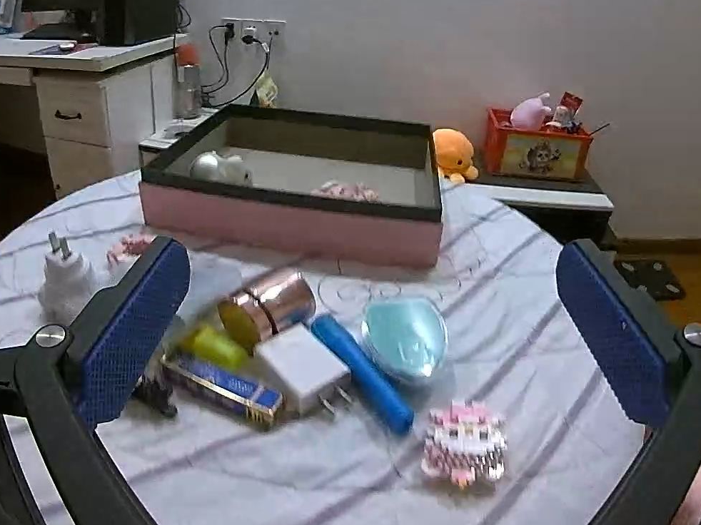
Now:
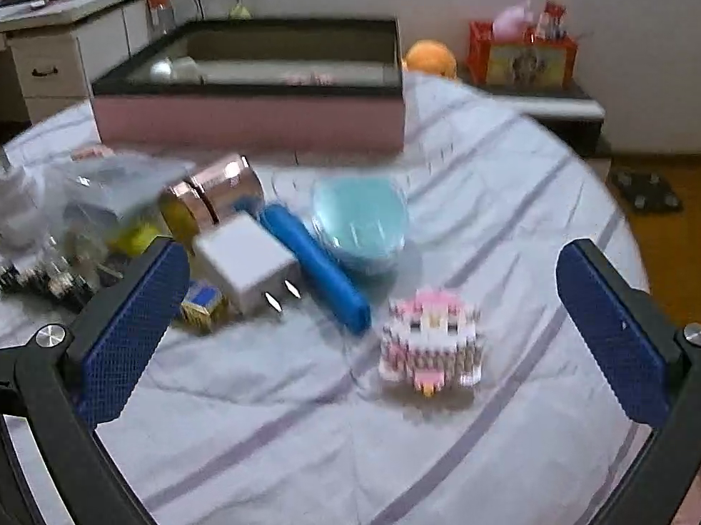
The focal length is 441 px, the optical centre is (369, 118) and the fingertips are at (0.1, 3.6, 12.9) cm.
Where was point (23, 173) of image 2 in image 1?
[81, 261]
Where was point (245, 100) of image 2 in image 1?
[292, 208]
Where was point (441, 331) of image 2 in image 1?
[474, 438]
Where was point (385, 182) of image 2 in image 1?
[428, 305]
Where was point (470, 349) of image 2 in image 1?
[496, 452]
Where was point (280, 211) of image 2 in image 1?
[329, 321]
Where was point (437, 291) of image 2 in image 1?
[468, 403]
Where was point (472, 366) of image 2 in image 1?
[496, 465]
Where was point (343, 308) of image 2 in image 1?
[391, 415]
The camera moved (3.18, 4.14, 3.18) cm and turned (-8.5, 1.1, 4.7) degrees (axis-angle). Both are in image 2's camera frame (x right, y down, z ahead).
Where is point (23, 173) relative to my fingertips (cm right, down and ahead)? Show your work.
In image 1: (81, 261)
Lens distortion: too large to triangulate
Depth ≈ 22.3 cm
Right of the camera ≈ -22.8 cm
Down from the camera ≈ 3.7 cm
From the fingertips = (right, down, depth) - fingertips = (-22.8, 3.7, 22.3) - (0.1, 3.6, 12.9) = (-22.9, 0.1, 9.4) cm
Between the fingers? no
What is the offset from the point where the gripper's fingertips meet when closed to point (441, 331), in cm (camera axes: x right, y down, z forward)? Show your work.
In image 1: (474, 438)
Lens distortion: too large to triangulate
Depth ≈ 16.6 cm
Right of the camera ≈ 3.0 cm
Down from the camera ≈ 8.8 cm
From the fingertips = (right, down, depth) - fingertips = (3.0, 8.8, 16.6) - (0.1, 3.6, 12.9) = (2.9, 5.2, 3.7) cm
Between the fingers? no
